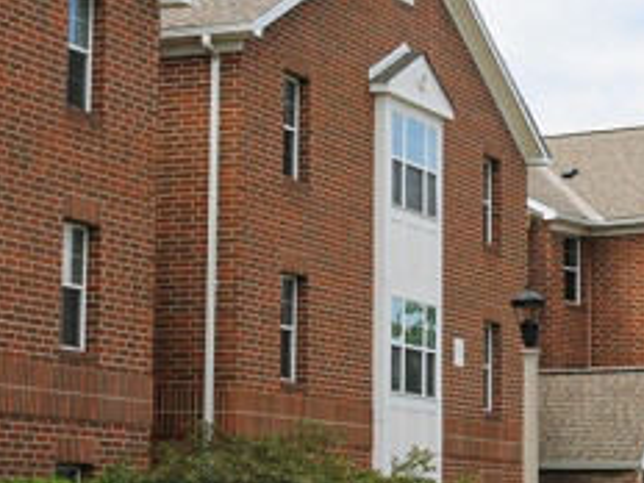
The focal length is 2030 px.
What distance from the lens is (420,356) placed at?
31.5 meters

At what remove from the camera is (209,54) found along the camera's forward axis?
2765 centimetres

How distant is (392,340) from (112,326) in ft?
23.6

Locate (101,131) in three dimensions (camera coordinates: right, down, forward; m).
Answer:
(-2.64, -1.31, 24.42)

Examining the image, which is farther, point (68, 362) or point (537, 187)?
point (537, 187)

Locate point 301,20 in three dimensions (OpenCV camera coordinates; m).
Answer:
(-0.29, -3.13, 28.90)

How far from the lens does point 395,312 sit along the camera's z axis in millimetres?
30762

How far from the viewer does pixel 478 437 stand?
33189mm

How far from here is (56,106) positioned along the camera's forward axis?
23579 mm

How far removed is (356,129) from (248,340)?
175 inches

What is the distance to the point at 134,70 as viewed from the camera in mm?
25207

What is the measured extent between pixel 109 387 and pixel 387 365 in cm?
692

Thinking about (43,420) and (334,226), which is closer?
(43,420)

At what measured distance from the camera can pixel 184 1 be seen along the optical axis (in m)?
26.1

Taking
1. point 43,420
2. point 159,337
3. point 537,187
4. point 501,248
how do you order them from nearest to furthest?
1. point 43,420
2. point 159,337
3. point 501,248
4. point 537,187

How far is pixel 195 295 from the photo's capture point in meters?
27.3

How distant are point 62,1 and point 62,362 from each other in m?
4.23

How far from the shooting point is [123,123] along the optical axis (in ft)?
81.5

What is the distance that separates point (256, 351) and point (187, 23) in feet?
14.9

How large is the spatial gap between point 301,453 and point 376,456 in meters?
7.55

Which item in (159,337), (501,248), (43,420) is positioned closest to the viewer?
(43,420)

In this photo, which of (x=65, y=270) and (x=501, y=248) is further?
(x=501, y=248)

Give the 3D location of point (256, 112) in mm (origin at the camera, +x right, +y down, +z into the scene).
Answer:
(-887, -1755, 27708)
